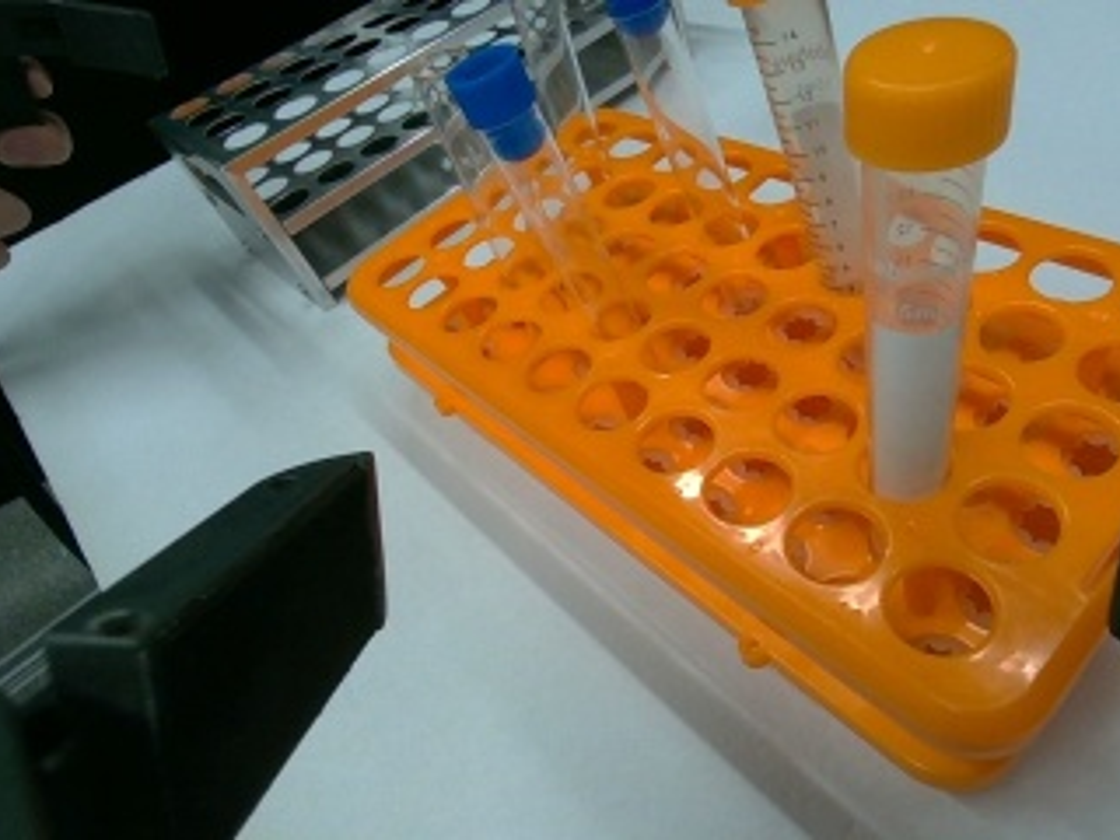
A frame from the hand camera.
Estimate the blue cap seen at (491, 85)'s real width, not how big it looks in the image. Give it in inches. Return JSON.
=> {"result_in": 0.6}
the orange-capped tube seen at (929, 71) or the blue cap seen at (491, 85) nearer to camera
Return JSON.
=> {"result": "orange-capped tube"}
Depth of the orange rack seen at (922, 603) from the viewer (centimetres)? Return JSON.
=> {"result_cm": 14.1}
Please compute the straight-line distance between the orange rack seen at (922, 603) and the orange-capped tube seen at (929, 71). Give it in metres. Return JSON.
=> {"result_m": 0.092}
